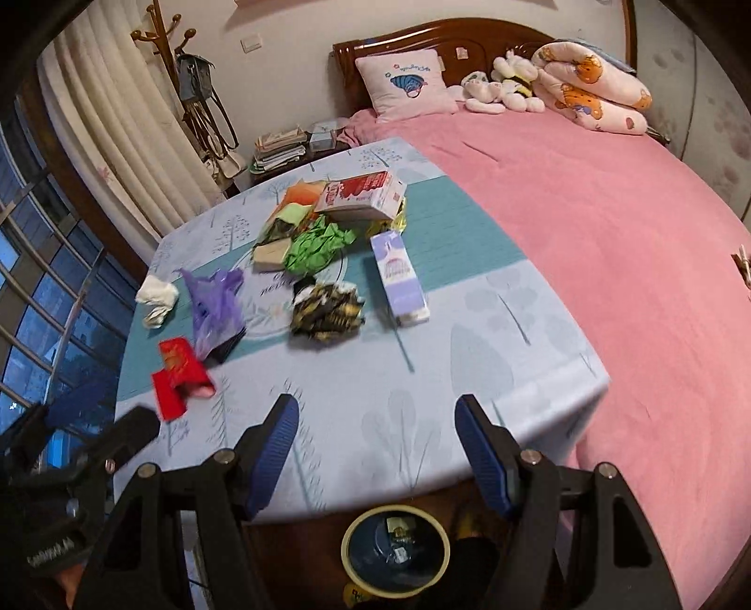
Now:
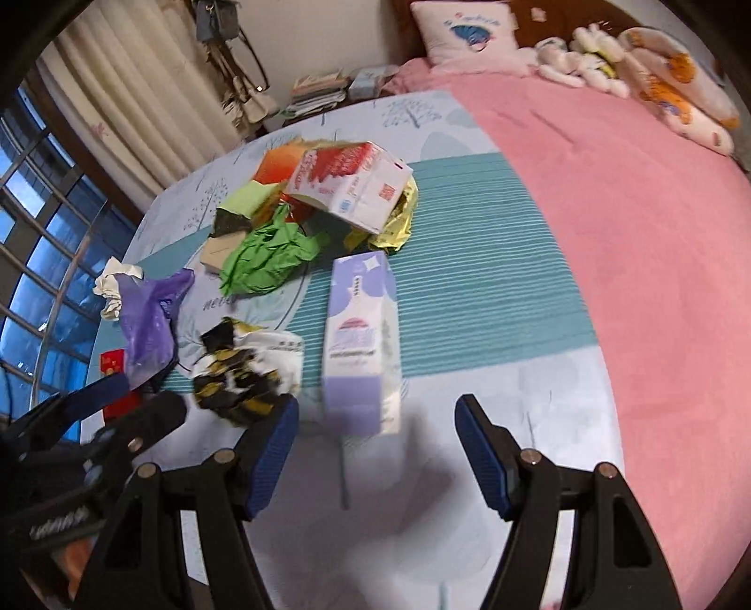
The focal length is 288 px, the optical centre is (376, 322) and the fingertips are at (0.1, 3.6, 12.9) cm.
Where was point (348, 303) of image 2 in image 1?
[387, 254]
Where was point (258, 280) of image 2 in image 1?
[314, 261]
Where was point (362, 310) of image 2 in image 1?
[395, 255]
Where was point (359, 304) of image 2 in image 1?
[393, 253]
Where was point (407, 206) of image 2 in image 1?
[403, 208]
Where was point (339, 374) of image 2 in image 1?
[393, 282]
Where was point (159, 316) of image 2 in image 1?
[231, 295]
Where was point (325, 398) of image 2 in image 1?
[388, 296]
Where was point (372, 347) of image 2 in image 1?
[408, 267]
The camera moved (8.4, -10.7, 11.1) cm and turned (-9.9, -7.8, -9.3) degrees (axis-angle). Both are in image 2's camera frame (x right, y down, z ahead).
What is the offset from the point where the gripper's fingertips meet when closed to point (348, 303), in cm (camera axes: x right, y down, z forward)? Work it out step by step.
Match in image 1: (387, 254)
Lens distortion: small
With the camera's turn undone = (387, 254) rotated by (9.9, 7.8, 9.3) degrees = (444, 203)
Parallax in y = 203 - 303 = -100 px
Pixels from centre = 203 - 322 = -119 px
Depth = (focal length × move down - pixels from centre × move ahead) / parallax = (288 × (-10.7) - (-119) × 11.1) / (-100) = (-3081.6 - (-1320.9)) / (-100) = -1760.7 / (-100) = 17.6 cm
Right of the camera = (x - centre x) × depth / focal length = (348 - 376) × 17.6 / 288 = -1.7 cm
Down from the camera = (y - centre y) × depth / focal length = (303 - 322) × 17.6 / 288 = -1.2 cm
Offset = (right, down, depth) - fingertips = (-1.7, -1.2, 17.6) - (0.1, 3.6, 12.9) = (-1.8, -4.8, 4.7) cm
Would the fingertips close on that exact spot? no
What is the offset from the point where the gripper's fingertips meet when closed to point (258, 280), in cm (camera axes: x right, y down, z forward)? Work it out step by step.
Match in image 1: (314, 261)
Lens distortion: small
With the camera's turn undone = (314, 261) rotated by (9.9, 7.8, 9.3) degrees = (367, 202)
Parallax in x = 367 - 258 = 109 px
Pixels from centre = 367 - 376 = -9 px
Depth = (focal length × move right - pixels from centre × move ahead) / parallax = (288 × 8.4 - (-9) × 11.1) / 109 = (2419.2 - (-99.9)) / 109 = 2519.1 / 109 = 23.1 cm
Right of the camera ≈ -10.1 cm
Down from the camera ≈ -3.6 cm
Offset = (right, down, depth) - fingertips = (-10.1, -3.6, 23.1) - (0.1, 3.6, 12.9) = (-10.2, -7.2, 10.2) cm
Would the fingertips close on that exact spot? no
